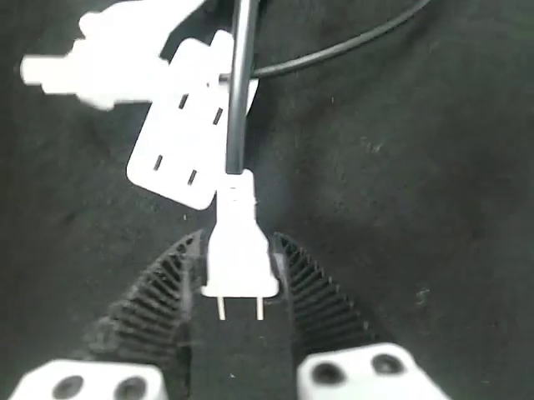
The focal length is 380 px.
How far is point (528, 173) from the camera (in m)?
0.158
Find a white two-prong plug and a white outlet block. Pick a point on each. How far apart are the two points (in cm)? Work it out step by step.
White two-prong plug: pixel (239, 272), depth ≈ 11.1 cm
White outlet block: pixel (178, 154), depth ≈ 12.3 cm
Difference across the image ≈ 4.1 cm
Depth difference = 12.3 − 11.1 = 1.2 cm
Distance = √(difference across the image² + depth difference²) = √(4.1² + 1.2²) = 4.3 cm
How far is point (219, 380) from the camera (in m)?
0.168
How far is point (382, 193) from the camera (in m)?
0.154
